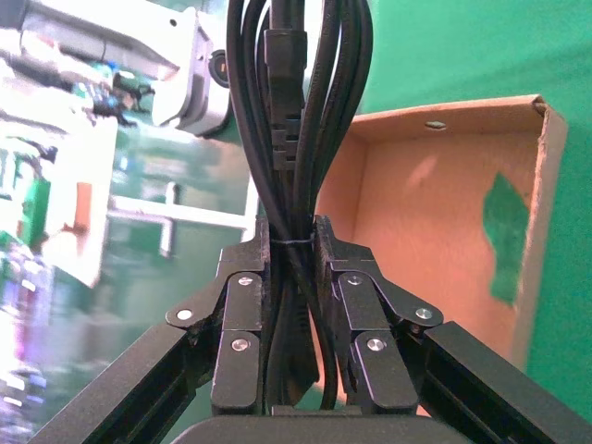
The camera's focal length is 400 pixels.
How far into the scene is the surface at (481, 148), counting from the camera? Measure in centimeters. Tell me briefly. I'd estimate 28.9 cm.
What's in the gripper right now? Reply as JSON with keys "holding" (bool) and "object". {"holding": true, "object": "bundle of black cable"}
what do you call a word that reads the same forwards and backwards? a palindrome
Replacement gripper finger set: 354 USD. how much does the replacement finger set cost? 354 USD
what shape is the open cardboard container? rectangular, open-topped
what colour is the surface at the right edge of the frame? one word Green
